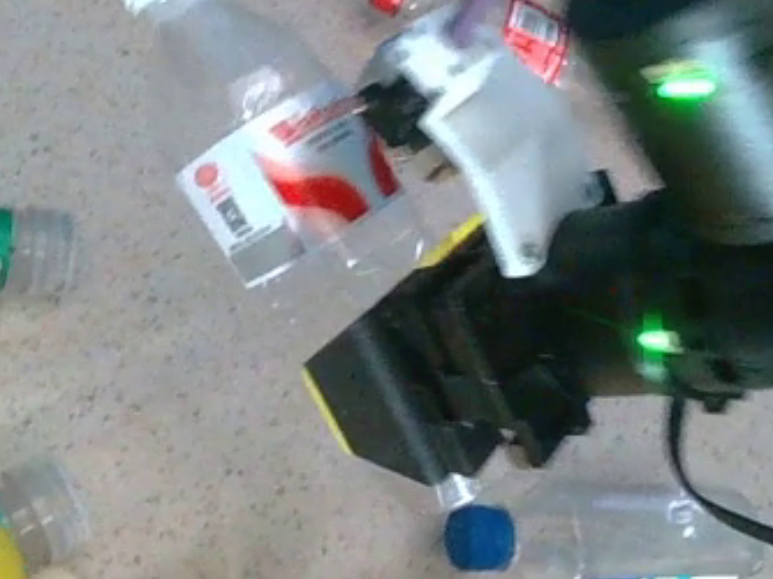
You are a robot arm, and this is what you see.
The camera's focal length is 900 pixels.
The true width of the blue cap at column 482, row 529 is 0.03m.
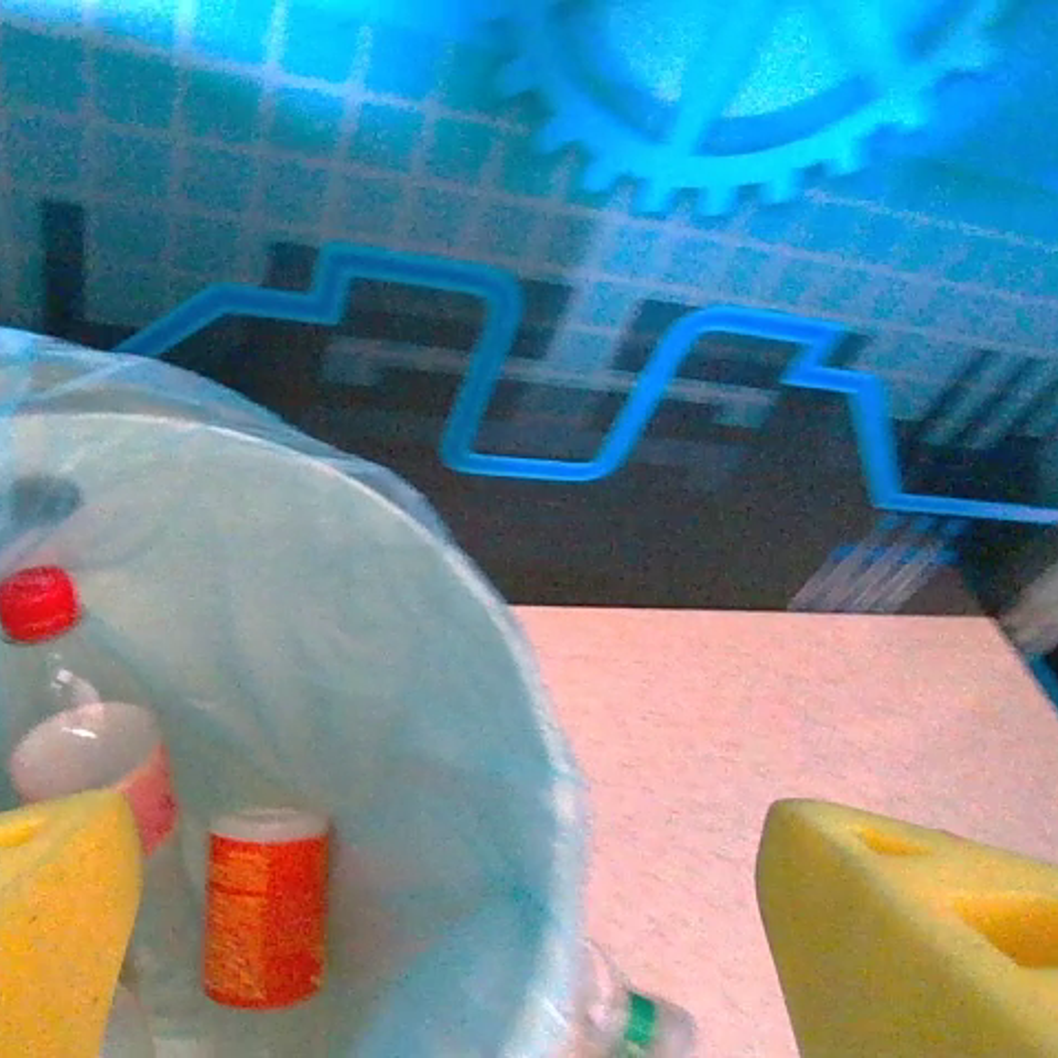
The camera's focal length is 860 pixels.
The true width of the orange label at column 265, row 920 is 0.05m.
